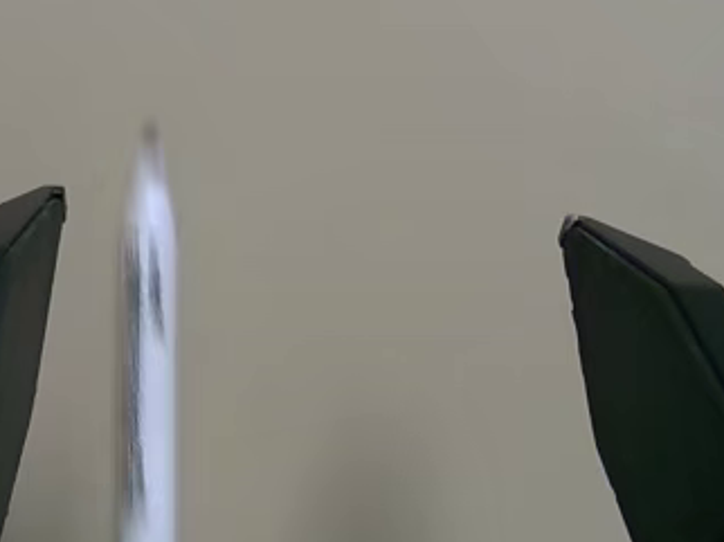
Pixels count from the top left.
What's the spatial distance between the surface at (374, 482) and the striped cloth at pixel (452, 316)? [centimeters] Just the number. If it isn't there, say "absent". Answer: absent
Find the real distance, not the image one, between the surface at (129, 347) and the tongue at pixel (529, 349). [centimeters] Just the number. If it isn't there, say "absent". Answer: absent
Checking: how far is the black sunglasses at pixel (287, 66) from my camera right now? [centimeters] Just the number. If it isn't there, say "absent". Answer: absent
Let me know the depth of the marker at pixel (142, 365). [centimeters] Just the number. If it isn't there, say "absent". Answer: 22.8
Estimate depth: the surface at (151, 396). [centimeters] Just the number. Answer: 22.8
